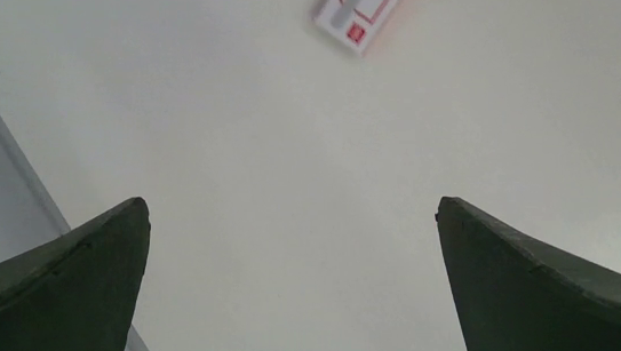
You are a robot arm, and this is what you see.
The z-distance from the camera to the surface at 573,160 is 0.30 meters.
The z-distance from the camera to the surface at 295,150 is 0.35 meters.
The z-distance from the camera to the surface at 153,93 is 0.38 meters.
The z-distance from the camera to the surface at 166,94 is 0.38 meters.
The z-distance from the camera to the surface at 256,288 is 0.39 meters.
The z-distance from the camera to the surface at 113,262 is 0.12 meters.
